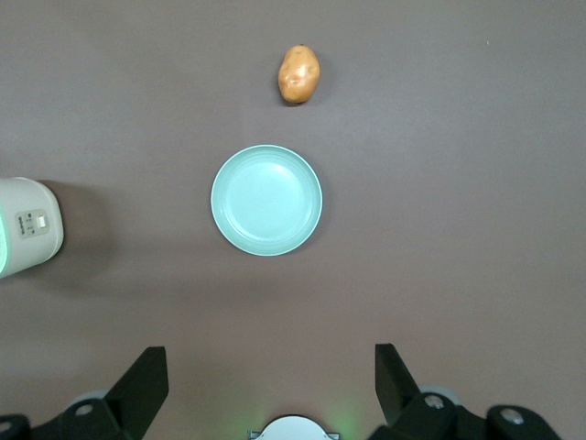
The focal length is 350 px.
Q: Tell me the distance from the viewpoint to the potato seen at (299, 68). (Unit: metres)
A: 0.568 m, roughly.
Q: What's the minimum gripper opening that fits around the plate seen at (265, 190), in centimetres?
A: Somewhere near 19.8 cm.
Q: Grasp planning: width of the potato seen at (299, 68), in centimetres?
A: Somewhere near 6.5 cm.
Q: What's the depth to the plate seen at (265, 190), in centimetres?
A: 64.2 cm.
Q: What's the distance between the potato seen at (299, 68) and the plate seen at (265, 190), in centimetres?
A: About 21.4 cm, straight-line.
